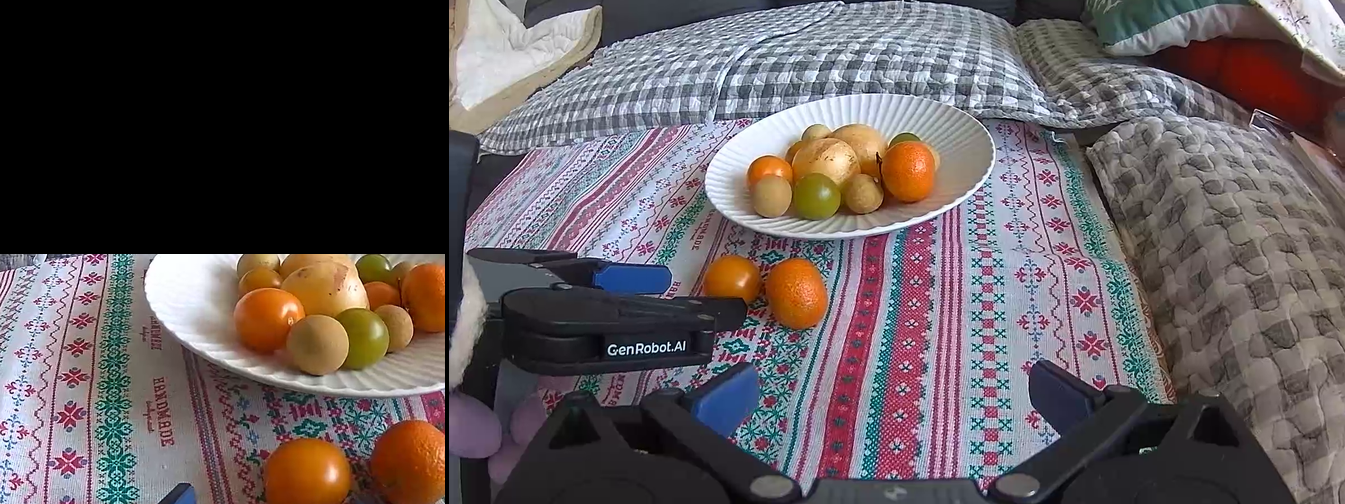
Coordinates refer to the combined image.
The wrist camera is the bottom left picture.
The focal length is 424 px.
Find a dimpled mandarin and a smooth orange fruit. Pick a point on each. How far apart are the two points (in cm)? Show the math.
Dimpled mandarin: at (414, 463), depth ≈ 15.8 cm
Smooth orange fruit: at (306, 478), depth ≈ 15.8 cm
Offset in the image plane ≈ 4.3 cm
Depth offset = 15.8 − 15.8 = 0.0 cm
Total distance = √(offset in the image plane² + depth offset²) = √(4.3² + 0.0²) = 4.3 cm
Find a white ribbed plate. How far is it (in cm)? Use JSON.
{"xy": [194, 292], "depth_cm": 24.0}
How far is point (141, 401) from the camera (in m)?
0.208
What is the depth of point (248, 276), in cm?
24.0
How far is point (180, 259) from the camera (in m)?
0.254
